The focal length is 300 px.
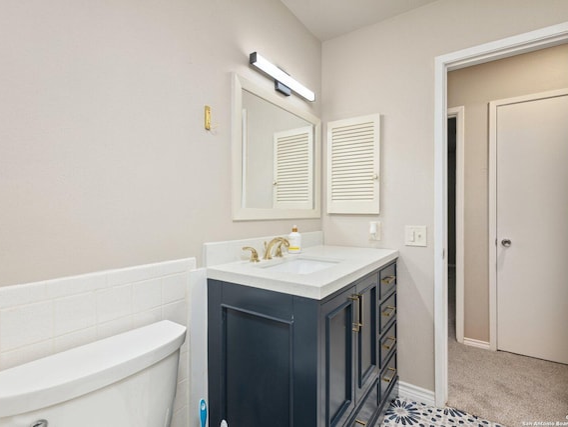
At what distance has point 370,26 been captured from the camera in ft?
6.66

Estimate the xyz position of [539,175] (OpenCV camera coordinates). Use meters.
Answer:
(1.93, -0.29, 2.21)

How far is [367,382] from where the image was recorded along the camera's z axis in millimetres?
1432

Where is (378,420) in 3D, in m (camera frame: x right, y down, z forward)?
(0.50, 1.09, 1.56)

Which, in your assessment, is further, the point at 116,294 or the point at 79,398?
the point at 116,294

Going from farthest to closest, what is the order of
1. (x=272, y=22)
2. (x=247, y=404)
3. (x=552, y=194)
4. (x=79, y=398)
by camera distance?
(x=552, y=194), (x=272, y=22), (x=247, y=404), (x=79, y=398)

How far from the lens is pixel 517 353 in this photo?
2333 millimetres

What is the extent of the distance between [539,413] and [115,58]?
2.71m

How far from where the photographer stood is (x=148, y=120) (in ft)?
3.72

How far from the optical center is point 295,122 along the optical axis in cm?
194

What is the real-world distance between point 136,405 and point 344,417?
81 cm

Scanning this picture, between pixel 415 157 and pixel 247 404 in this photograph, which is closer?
pixel 247 404

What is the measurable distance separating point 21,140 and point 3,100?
0.11 m

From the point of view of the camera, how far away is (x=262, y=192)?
5.53ft

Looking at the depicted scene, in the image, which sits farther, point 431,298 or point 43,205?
point 431,298

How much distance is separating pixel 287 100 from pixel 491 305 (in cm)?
229

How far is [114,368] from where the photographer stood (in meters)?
0.79

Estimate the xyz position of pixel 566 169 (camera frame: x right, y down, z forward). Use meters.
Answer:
(2.05, -0.32, 2.12)

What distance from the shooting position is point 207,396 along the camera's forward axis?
1.33 m

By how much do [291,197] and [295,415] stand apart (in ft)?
3.88

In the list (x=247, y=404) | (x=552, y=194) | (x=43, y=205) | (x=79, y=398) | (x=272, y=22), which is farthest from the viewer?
(x=552, y=194)

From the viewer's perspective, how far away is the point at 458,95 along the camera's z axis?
2.55 meters

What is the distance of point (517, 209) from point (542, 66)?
109cm
